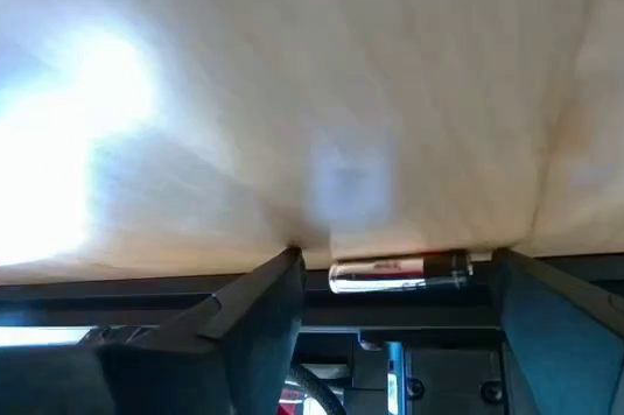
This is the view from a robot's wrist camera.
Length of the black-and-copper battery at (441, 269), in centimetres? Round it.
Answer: 4 centimetres.
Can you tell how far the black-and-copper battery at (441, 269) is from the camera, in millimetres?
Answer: 107 millimetres.
